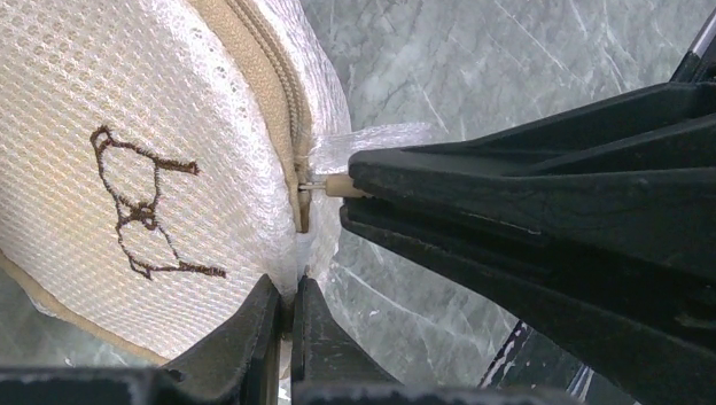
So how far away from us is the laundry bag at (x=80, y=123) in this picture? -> 5.4 in
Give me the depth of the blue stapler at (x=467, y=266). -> Can't see any blue stapler
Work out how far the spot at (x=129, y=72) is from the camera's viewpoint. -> 4.8 in
